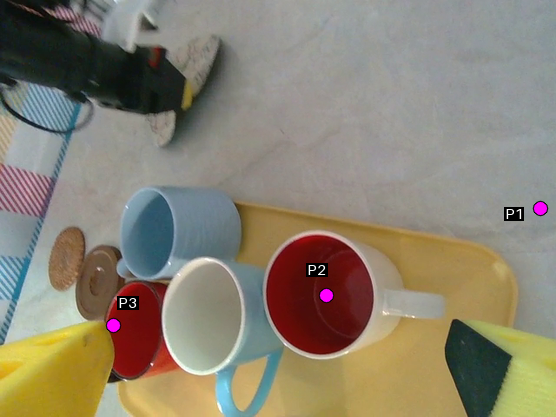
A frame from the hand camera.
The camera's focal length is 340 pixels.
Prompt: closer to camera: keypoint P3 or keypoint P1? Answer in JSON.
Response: {"value": "keypoint P1"}

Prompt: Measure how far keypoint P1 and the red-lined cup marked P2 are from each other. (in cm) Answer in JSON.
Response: {"value_cm": 17.3}

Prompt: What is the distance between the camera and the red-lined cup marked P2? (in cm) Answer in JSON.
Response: {"value_cm": 29.9}

